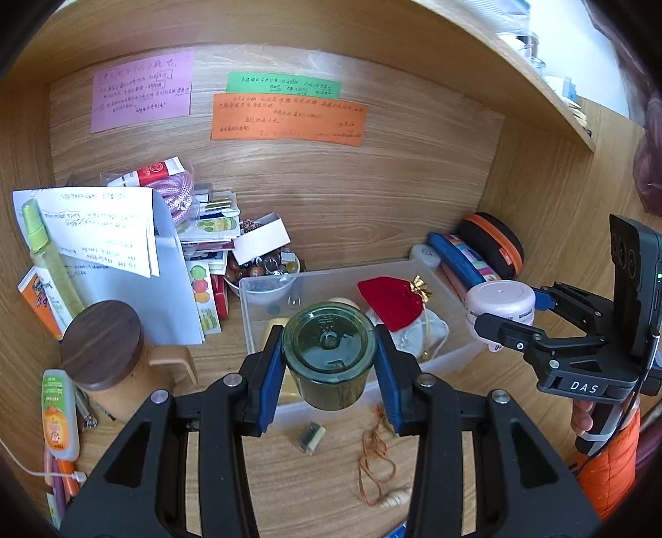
For point (x=528, y=360) versus point (x=395, y=273), the deeper object is point (x=395, y=273).
Relative to the camera, point (x=513, y=329) sits at a depth of 135 mm.
Point (x=541, y=321) is farther from the camera than point (x=368, y=431) by 133 mm.
The depth of point (x=458, y=279) is 437 mm.
